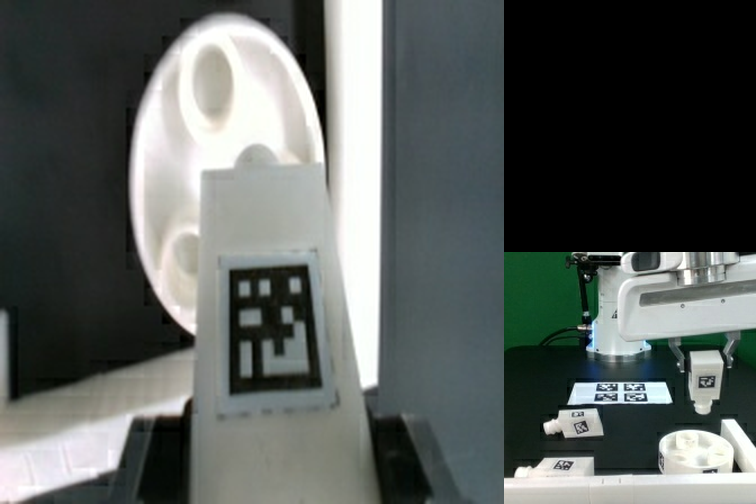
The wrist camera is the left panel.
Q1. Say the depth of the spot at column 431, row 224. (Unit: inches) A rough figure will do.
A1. The depth is 9 in.

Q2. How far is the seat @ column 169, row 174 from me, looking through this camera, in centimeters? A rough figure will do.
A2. It's roughly 20 cm from the lens.

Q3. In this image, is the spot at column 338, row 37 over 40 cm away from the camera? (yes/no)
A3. no

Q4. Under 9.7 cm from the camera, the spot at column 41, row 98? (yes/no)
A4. no

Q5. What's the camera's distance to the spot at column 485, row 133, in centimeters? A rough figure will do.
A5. It's 23 cm away.

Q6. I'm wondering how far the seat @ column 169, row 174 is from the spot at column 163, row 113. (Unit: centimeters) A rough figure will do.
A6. My estimate is 2 cm.

